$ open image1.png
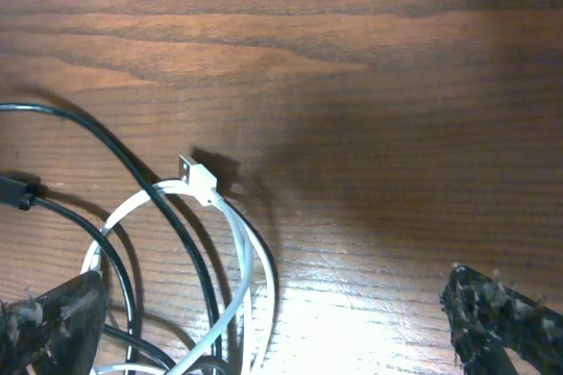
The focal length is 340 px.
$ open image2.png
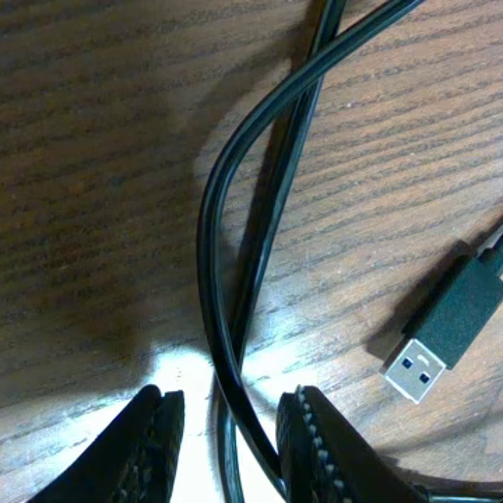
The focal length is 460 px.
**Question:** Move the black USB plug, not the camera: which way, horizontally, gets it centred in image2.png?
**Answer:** Left

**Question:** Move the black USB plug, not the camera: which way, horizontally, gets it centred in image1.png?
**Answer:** Right

